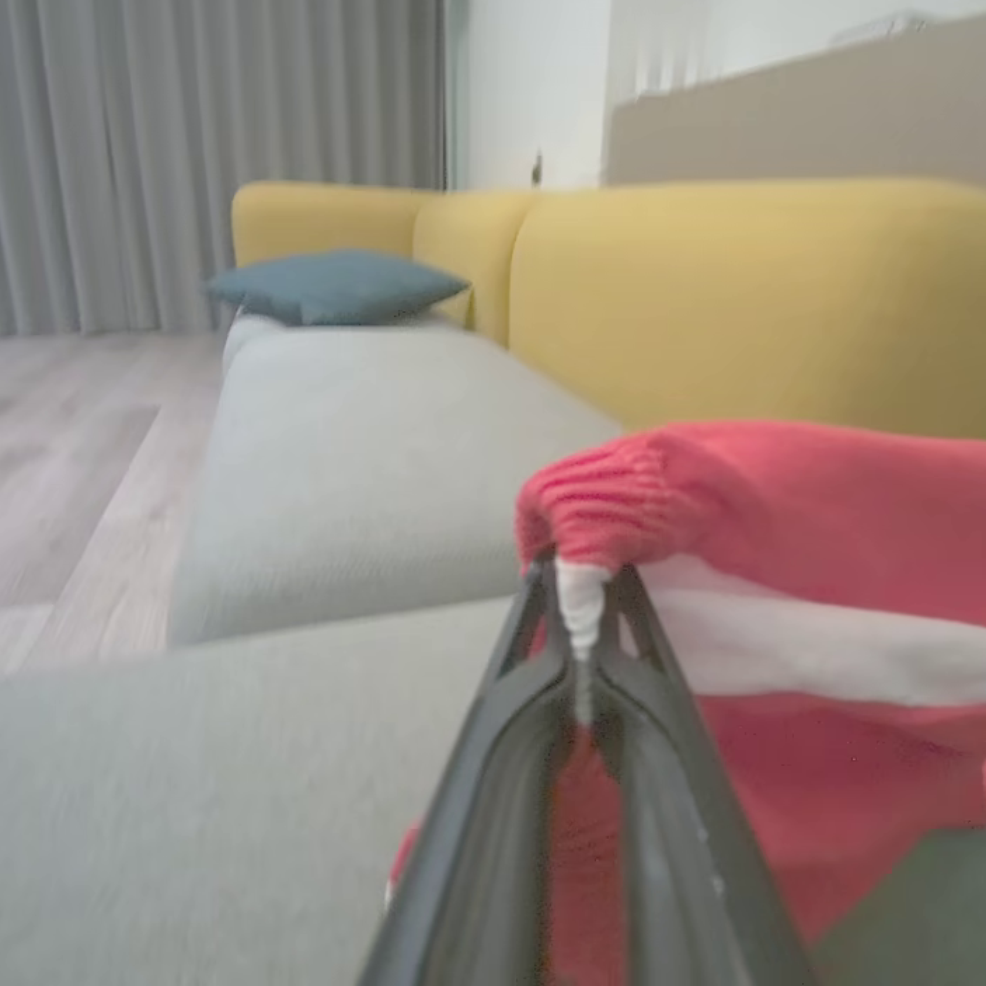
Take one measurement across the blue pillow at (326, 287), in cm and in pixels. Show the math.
Actual span ≈ 63.3 cm
Edges: (206, 287), (466, 287)
Span in pixels = 466 − 206 = 260 px
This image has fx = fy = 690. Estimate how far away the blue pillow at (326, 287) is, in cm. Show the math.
Depth = focal length × actual span ÷ span in pixels = 690 × 63.3 ÷ 260 = 168.0 cm
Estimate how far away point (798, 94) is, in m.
1.117
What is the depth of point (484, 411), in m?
0.918
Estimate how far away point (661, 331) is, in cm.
95.7
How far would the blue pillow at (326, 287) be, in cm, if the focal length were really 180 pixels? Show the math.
Depth = focal length × actual span ÷ span in pixels = 180 × 63.3 ÷ 260 = 43.8 cm
